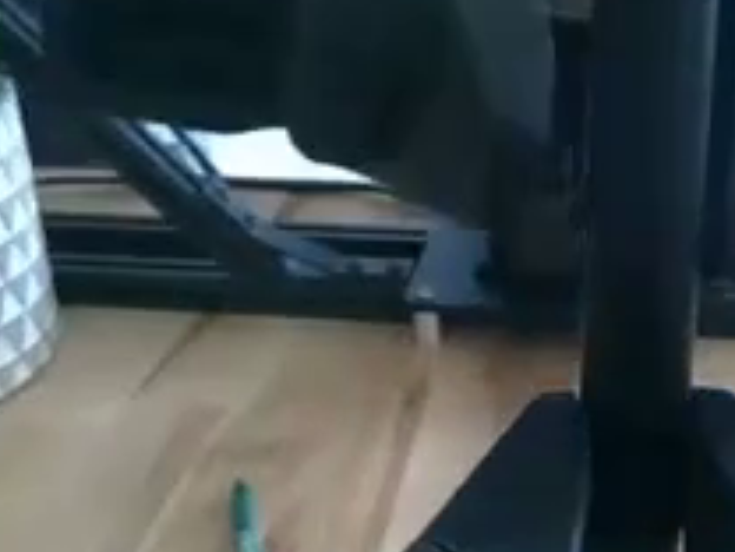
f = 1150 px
range to the point at (701,337): 540 mm.
the point at (245,337) camera depth: 568 mm.
viewer distance to the point at (33,362): 545 mm.
farthest of the point at (213,454) and the point at (507,288): The point at (507,288).
